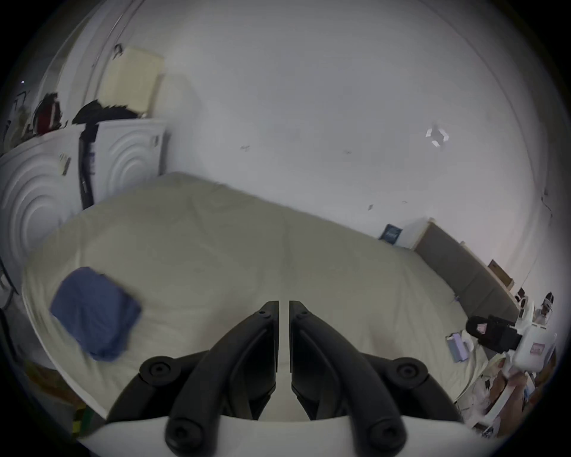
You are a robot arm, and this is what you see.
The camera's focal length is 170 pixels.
point (425,204) vs point (379,281) farther ... point (425,204)
point (198,329) vs point (295,173) closest ... point (198,329)
depth to point (173,292) ... 316 millimetres
range to point (147,152) ... 761 millimetres
point (166,278) depth ... 337 millimetres
est. distance point (173,292) to point (379,281) ... 735 millimetres
